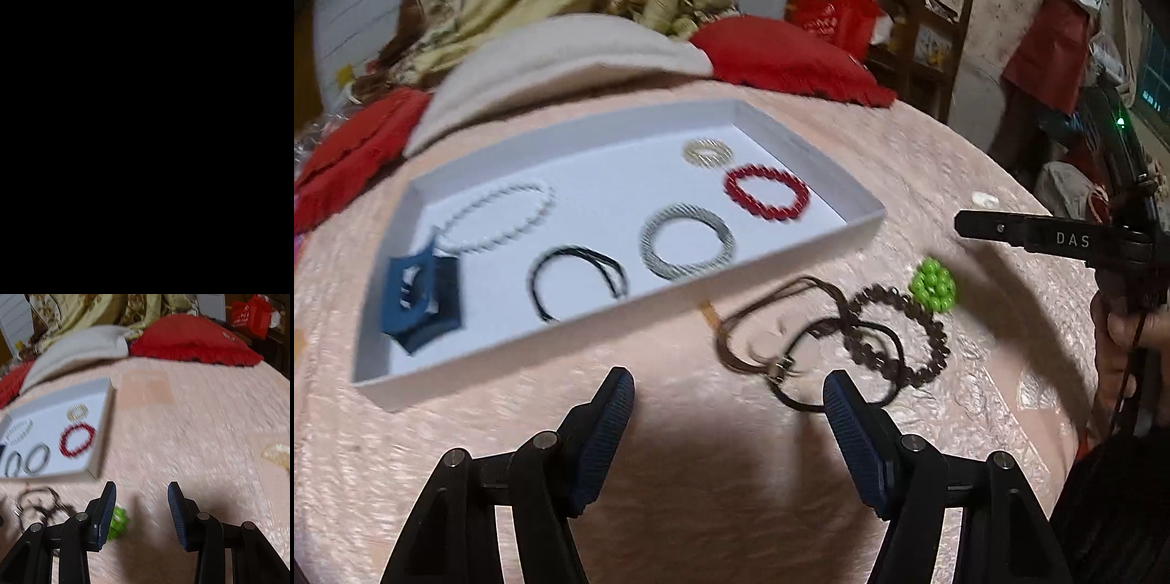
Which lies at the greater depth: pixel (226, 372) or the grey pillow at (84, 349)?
The grey pillow at (84, 349).
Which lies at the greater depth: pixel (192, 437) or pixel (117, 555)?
Pixel (192, 437).
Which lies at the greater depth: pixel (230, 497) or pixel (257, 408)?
Pixel (257, 408).
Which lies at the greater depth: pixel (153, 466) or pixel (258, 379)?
Pixel (258, 379).
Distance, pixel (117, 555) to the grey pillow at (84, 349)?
About 474 millimetres.
